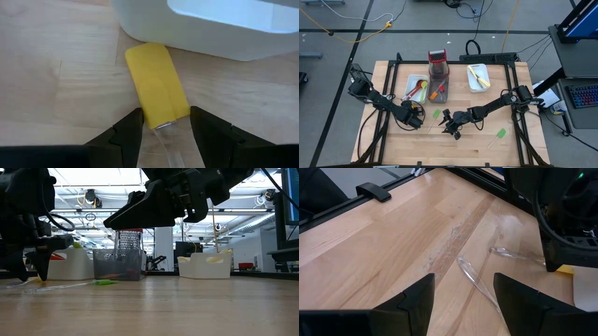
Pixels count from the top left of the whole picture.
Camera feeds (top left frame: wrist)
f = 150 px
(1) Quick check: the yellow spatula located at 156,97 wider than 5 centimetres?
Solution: No
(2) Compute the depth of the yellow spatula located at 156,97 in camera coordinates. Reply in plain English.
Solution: 10.7 centimetres or so.
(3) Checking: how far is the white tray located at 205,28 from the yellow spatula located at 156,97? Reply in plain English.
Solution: 5.4 centimetres
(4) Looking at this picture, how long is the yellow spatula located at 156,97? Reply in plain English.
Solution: Around 5.9 centimetres long.
